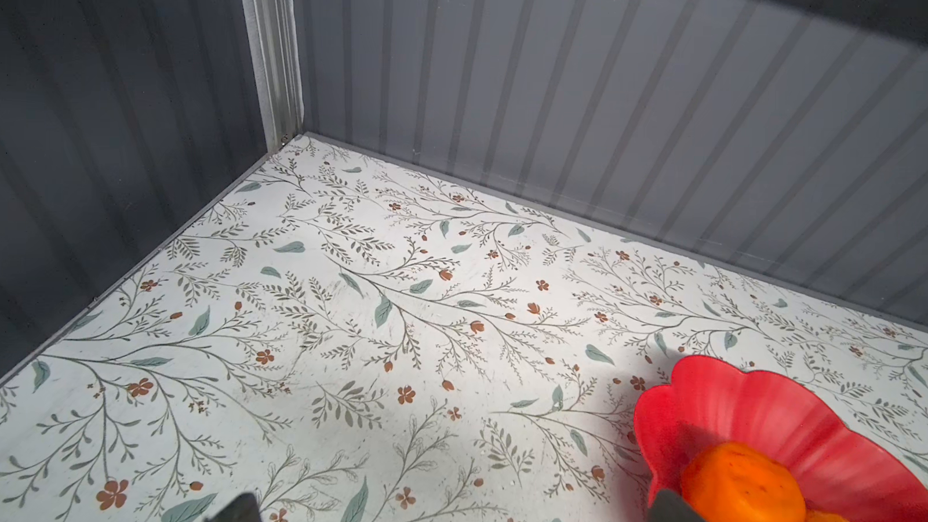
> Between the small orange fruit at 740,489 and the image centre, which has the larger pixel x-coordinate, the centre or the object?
The object.
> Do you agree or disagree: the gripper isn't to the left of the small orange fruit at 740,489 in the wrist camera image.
Disagree.
